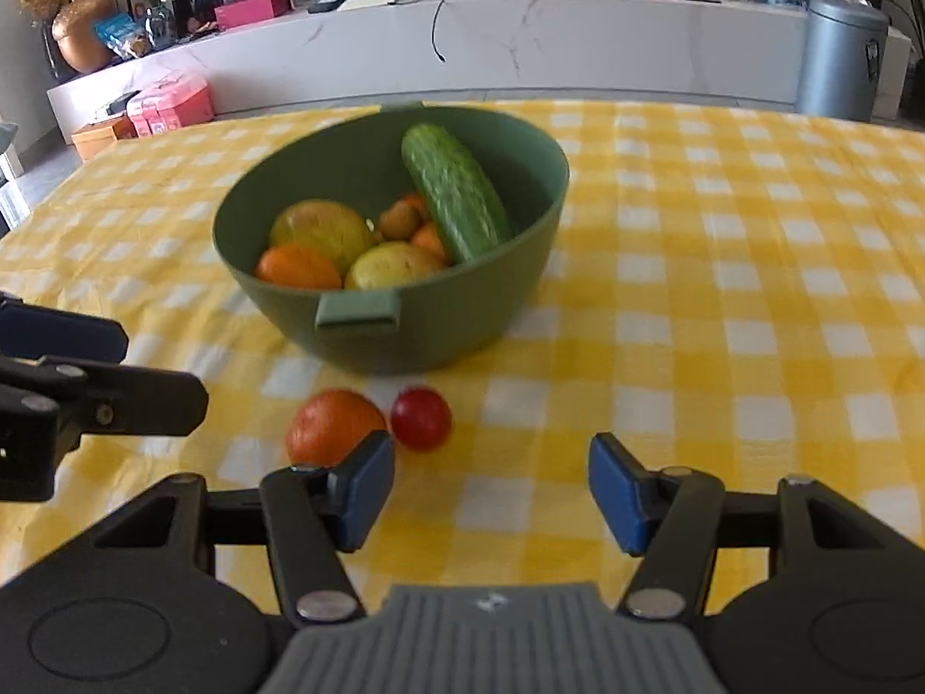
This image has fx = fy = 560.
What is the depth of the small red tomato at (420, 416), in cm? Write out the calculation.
Real size ≈ 2.9 cm
Edges: (420, 387), (420, 451)
Apparent size = 451 - 387 = 64 px
Distance from the camera = focal length * real size / apparent size = 560 * 2.9 / 64 = 25.4 cm
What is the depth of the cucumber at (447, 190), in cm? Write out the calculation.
Real size ≈ 3.5 cm
Edges: (425, 202), (483, 173)
Apparent size = sqrt((483 - 425)^2 + (202 - 173)^2) = 65 px
Distance from the camera = focal length * real size / apparent size = 560 * 3.5 / 65 = 30.2 cm
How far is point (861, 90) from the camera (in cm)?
123.0
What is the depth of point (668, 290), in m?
0.33
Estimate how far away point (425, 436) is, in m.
0.24
